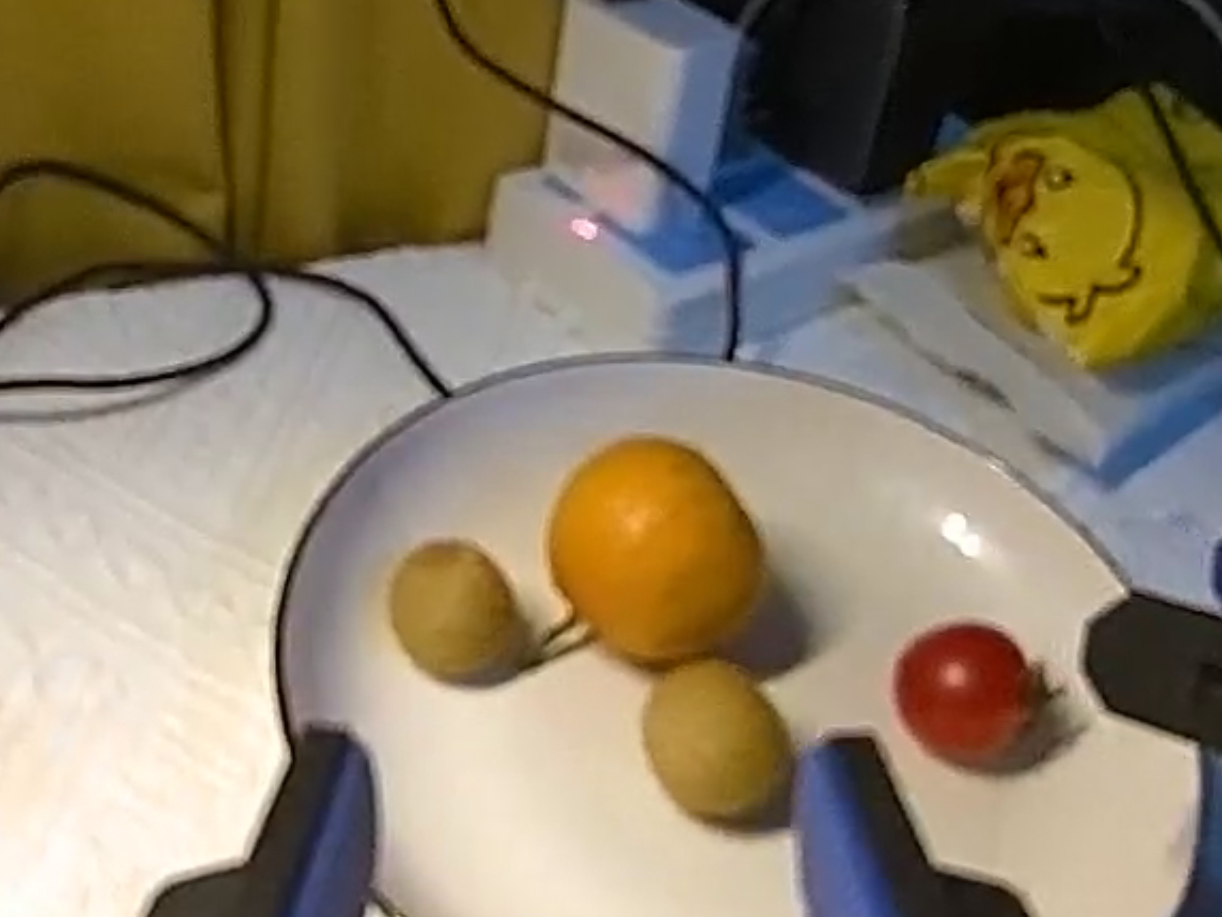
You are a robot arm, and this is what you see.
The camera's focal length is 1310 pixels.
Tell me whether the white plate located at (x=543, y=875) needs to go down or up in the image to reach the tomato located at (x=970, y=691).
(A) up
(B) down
A
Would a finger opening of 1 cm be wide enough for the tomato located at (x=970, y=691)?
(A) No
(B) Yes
A
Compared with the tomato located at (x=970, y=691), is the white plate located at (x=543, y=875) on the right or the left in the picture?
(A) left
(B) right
A
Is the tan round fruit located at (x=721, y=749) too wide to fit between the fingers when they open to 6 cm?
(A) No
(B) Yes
A
